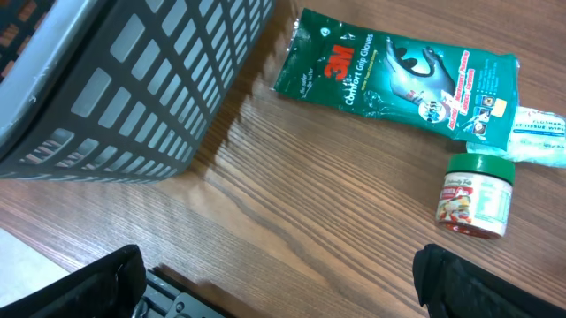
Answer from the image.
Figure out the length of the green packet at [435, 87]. 295mm
